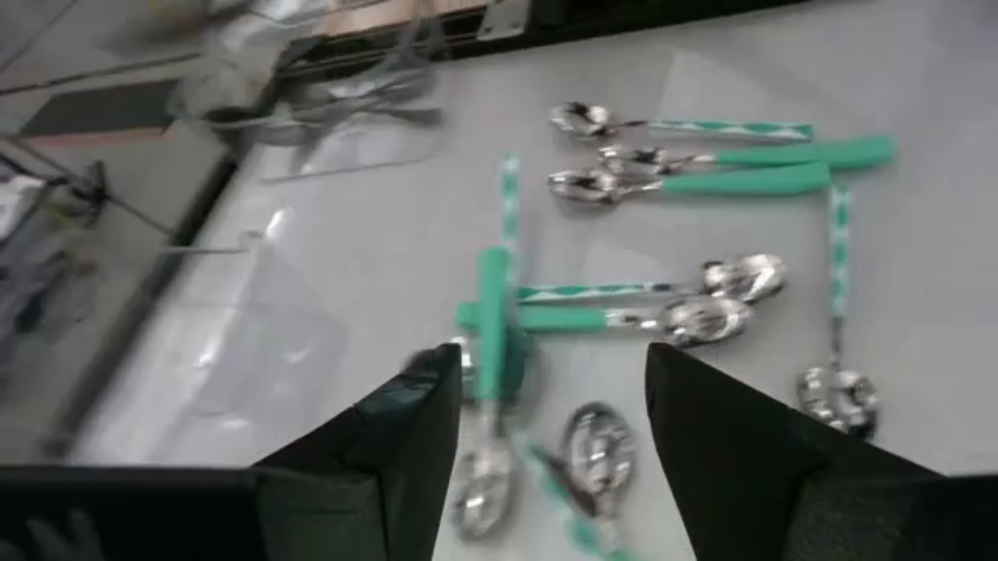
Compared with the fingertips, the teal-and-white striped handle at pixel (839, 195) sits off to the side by 20.6 cm right.
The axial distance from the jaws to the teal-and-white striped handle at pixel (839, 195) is 22.8 cm.
